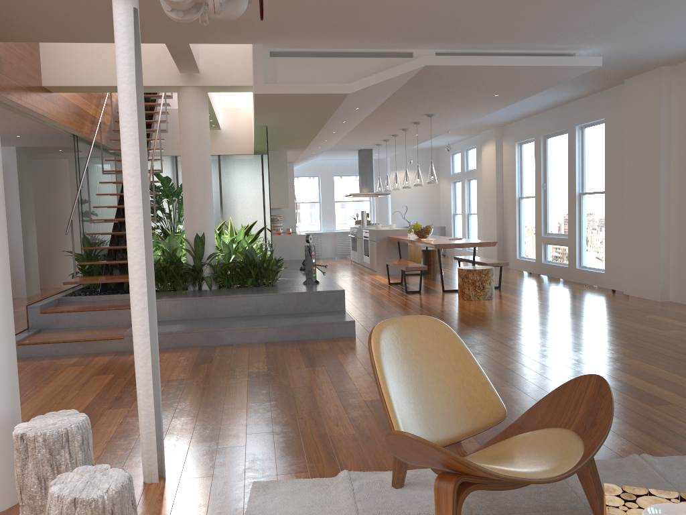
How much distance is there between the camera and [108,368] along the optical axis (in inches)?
185

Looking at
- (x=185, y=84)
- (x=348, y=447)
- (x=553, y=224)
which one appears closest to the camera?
(x=348, y=447)

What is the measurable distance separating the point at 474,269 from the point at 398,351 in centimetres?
539

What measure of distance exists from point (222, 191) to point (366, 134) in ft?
9.13

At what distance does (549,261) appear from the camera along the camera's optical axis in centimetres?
993

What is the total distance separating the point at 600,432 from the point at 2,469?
2304 mm

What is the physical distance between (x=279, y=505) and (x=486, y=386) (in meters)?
0.96

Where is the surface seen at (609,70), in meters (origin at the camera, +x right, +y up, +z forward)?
(3.10, 2.17, 6.91)

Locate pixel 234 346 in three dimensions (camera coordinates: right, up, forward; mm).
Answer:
(-980, -799, 5349)

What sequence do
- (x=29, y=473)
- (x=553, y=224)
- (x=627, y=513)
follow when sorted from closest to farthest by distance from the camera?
(x=627, y=513)
(x=29, y=473)
(x=553, y=224)

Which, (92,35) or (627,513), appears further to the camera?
(92,35)

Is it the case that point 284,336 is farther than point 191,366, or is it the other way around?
point 284,336

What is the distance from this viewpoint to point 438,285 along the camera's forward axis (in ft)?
29.8

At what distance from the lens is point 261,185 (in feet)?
35.7

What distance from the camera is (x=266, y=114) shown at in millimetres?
6512

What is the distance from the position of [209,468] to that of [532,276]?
809 centimetres

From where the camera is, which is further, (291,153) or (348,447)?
(291,153)

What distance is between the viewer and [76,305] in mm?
6076

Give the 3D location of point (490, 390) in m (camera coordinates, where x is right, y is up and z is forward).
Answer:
(0.58, -0.53, 2.35)

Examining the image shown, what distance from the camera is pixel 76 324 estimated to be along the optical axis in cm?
578

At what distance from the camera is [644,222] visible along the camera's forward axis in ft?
23.6

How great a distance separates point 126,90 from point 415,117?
6647 millimetres

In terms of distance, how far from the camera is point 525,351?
482cm
